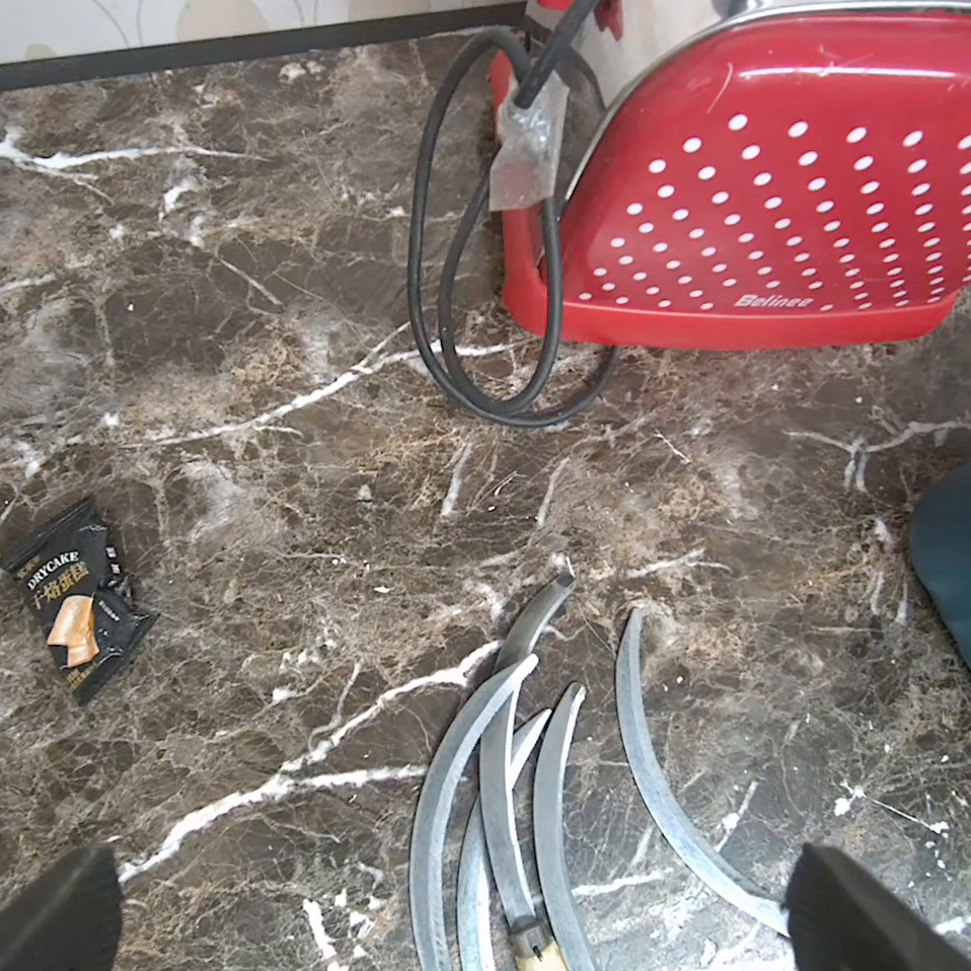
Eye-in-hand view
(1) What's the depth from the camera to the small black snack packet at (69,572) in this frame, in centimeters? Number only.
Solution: 32.2
